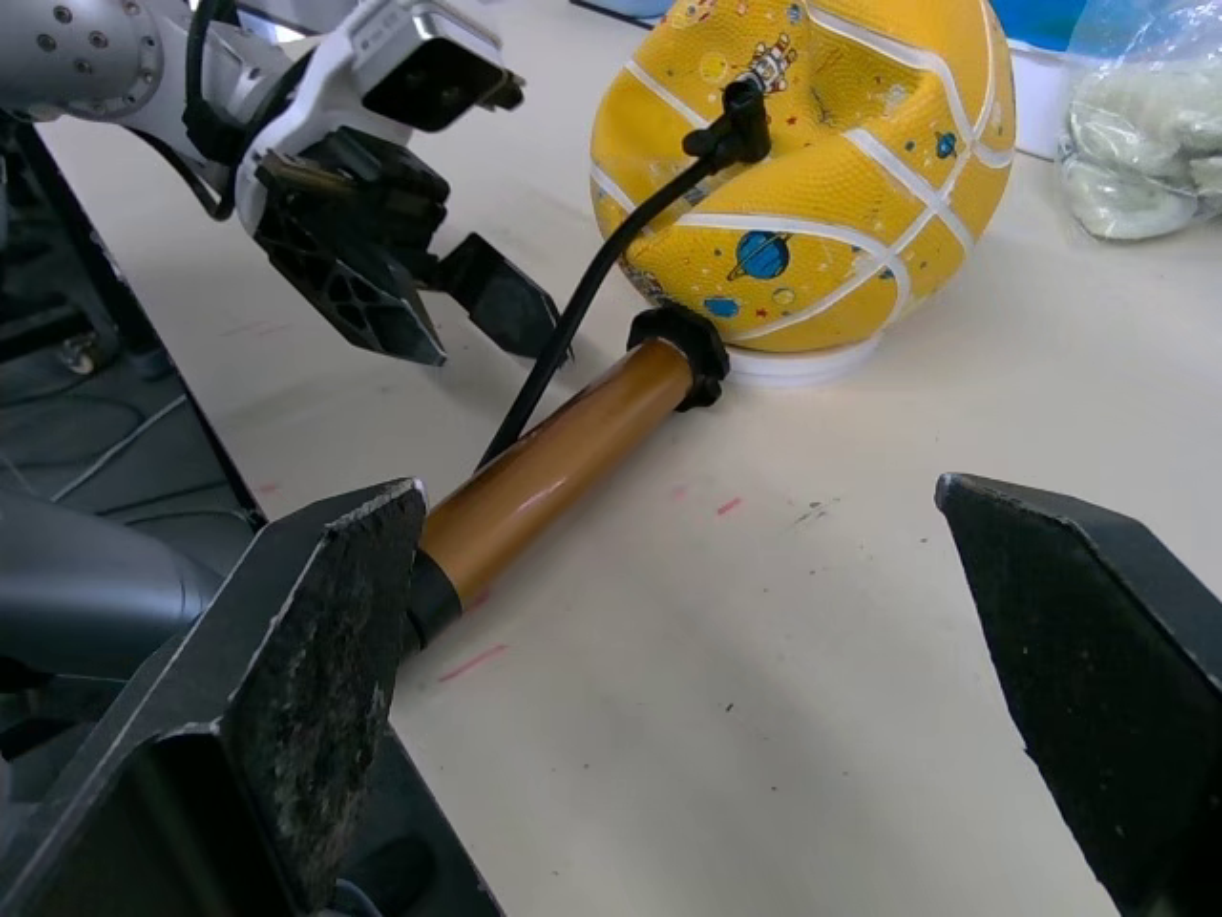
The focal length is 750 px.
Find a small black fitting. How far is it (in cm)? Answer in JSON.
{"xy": [676, 325], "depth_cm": 29.2}
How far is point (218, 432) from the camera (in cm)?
30.7
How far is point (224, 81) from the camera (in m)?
0.278
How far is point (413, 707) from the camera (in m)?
0.218
